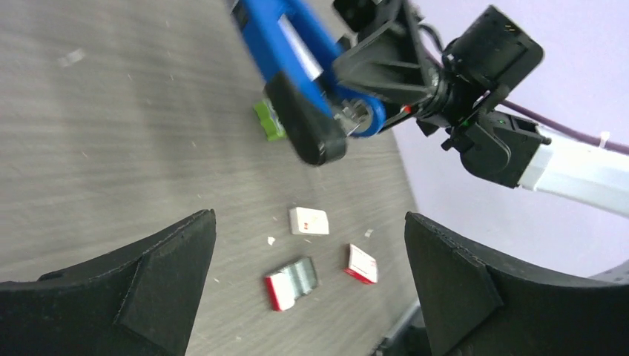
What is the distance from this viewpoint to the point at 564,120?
0.634 meters

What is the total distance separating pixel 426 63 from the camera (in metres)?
0.245

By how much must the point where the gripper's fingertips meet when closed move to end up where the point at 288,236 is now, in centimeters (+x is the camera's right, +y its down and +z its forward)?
(-2.8, 5.0, 23.1)

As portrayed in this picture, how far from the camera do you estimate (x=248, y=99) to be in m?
0.397

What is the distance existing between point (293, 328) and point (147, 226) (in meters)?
0.187

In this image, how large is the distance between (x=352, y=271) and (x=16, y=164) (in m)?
0.371

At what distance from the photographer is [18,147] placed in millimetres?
203

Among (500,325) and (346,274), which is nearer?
(500,325)

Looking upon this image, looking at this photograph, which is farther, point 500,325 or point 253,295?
point 253,295

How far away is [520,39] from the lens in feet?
0.903

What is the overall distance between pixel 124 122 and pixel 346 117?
0.602 feet

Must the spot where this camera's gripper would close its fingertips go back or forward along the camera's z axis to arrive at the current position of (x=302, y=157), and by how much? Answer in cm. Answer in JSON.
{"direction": "forward", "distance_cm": 5.5}

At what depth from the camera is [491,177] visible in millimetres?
321

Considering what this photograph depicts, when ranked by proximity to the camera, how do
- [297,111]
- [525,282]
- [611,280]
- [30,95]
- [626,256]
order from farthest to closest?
[626,256] → [611,280] → [30,95] → [297,111] → [525,282]

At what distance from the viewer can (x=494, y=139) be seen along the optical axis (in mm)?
303

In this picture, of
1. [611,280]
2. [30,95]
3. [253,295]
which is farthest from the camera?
[611,280]

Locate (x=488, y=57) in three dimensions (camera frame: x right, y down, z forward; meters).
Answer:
(0.156, -0.110, 0.285)

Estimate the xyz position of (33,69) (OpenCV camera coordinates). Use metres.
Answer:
(-0.197, -0.078, 0.222)

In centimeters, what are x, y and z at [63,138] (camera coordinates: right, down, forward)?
(-17.8, -3.0, 22.4)

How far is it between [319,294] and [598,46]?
2.265 feet

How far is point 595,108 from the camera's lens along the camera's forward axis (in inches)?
23.90

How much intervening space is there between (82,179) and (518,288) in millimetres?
263

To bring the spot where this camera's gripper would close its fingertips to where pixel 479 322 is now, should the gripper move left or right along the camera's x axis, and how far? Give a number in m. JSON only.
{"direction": "right", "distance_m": 0.045}

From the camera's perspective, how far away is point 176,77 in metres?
0.320

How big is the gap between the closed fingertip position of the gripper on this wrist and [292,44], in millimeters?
122

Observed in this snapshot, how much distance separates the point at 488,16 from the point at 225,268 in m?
0.330

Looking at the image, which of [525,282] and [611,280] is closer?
[525,282]
